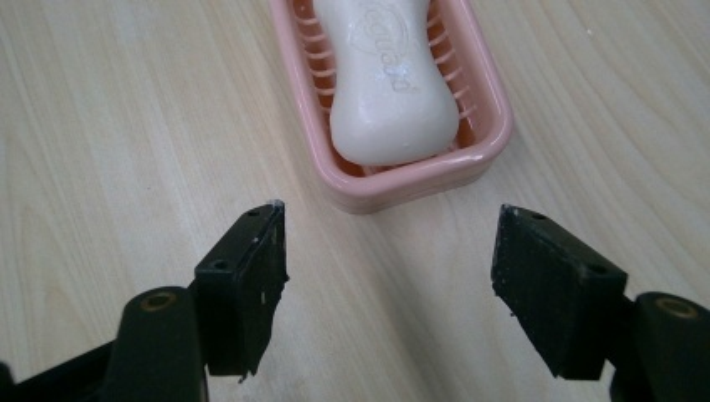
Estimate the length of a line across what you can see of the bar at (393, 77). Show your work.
True size ≈ 3.9 cm
Endpoints: (335, 87), (438, 71)
Apparent size = sqrt((438 - 335)^2 + (87 - 71)^2) = 104 px
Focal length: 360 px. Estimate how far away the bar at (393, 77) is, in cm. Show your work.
Depth = focal length * true size / apparent size = 360 * 3.9 / 104 = 13.5 cm
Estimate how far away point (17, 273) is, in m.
0.174
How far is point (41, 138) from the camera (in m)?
0.186
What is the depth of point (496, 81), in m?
0.148
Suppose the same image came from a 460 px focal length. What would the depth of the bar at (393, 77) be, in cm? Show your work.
Depth = focal length * true size / apparent size = 460 * 3.9 / 104 = 17.2 cm
